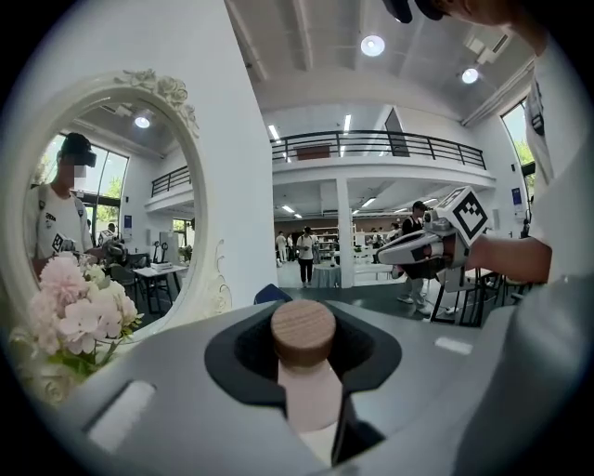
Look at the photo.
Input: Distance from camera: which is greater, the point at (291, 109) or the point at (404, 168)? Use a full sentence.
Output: Between the point at (291, 109) and the point at (404, 168), the greater distance from the camera belongs to the point at (291, 109).
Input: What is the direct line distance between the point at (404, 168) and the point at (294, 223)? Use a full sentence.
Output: The Euclidean distance from the point at (404, 168) to the point at (294, 223) measures 3.91m.
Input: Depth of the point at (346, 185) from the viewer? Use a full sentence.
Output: The point at (346, 185) has a depth from the camera of 2.77m.
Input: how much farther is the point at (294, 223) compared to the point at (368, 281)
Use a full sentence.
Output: Seen from the camera, the point at (294, 223) lies further off than the point at (368, 281) by about 2.23m.
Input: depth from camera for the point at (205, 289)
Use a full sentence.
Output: The point at (205, 289) sits 0.37m from the camera.
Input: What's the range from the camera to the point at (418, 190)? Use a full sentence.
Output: The point at (418, 190) lies at roughly 3.27m from the camera.
